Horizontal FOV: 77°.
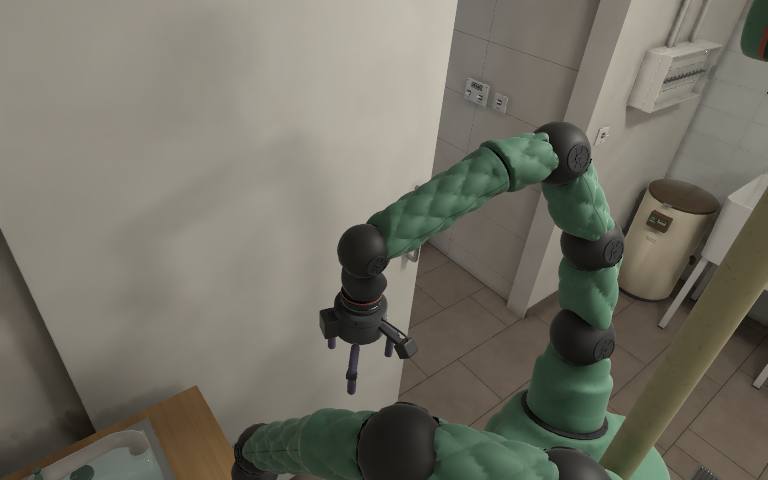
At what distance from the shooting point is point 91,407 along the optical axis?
3.726ft

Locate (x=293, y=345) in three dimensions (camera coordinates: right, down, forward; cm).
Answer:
(-27.8, 32.3, 149.1)

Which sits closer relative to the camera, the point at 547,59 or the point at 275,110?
the point at 275,110

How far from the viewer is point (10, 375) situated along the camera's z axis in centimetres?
102.5

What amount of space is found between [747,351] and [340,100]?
9.080ft

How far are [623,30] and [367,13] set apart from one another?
1.278m

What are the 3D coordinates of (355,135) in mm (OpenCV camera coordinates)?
(-71, -262, 1219)

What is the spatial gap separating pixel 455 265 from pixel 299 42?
7.419 ft

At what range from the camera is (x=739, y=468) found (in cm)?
209.9

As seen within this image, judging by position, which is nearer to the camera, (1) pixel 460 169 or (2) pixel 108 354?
(1) pixel 460 169

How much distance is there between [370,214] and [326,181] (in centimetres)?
21.5

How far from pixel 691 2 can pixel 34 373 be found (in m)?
2.594

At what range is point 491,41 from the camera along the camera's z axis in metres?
2.367

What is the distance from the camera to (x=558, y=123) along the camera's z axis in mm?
744

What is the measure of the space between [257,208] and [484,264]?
6.532 ft

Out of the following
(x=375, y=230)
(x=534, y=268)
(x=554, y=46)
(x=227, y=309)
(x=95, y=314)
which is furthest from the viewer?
(x=534, y=268)

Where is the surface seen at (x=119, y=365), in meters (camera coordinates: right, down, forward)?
(-0.612, 0.290, 1.125)

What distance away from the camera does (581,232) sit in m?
0.802

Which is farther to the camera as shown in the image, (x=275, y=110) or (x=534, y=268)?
(x=534, y=268)

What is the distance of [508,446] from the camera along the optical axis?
0.532m

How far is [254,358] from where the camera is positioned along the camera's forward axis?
1408 mm

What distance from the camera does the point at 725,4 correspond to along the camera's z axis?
7.600 feet

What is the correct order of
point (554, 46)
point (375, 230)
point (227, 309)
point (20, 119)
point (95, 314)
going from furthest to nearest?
point (554, 46)
point (227, 309)
point (95, 314)
point (20, 119)
point (375, 230)
